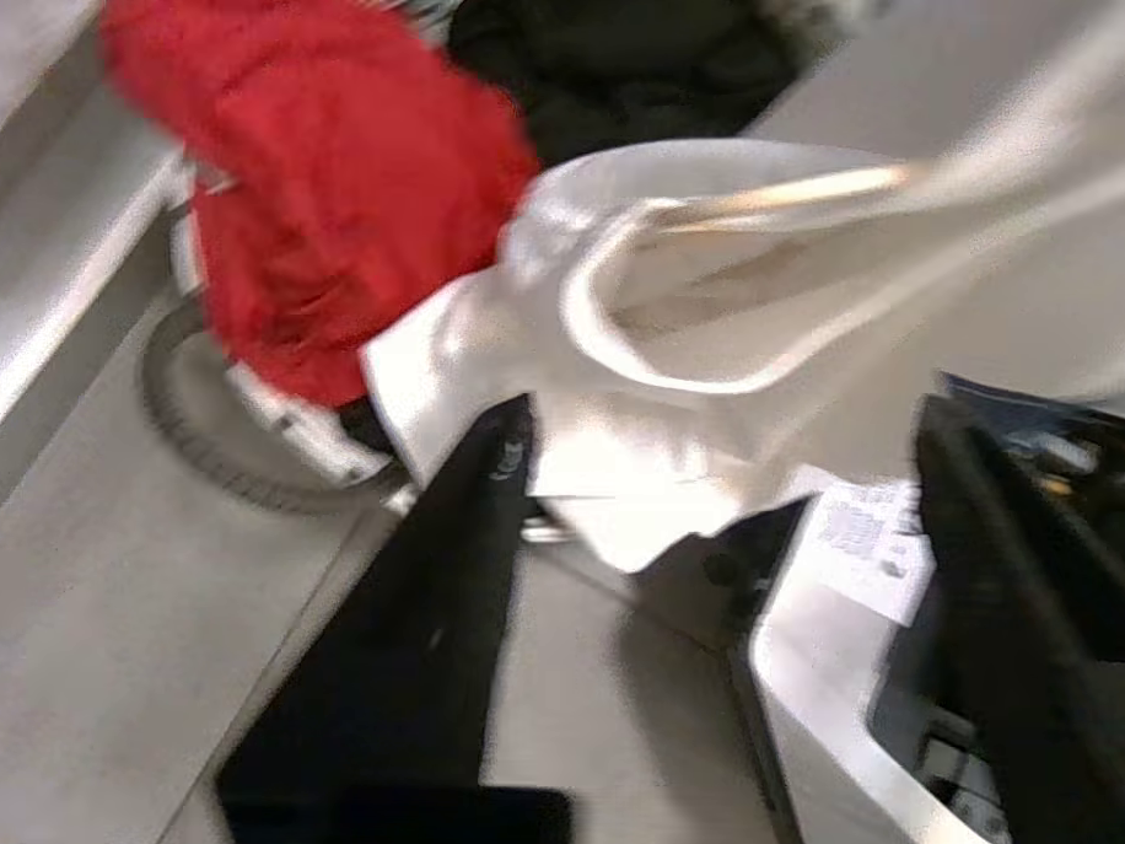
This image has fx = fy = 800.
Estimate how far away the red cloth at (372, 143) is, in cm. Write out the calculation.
True span: about 15.8 cm
Opposite edges: (197, 214), (499, 93)
Span in the image = sqrt((499 - 197)^2 + (214 - 93)^2) = 325 px
Distance from the camera = focal length * true span / span in the image = 800 * 15.8 / 325 = 38.9 cm
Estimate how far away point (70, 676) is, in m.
0.61
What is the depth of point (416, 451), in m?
0.39
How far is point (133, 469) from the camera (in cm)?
63.4
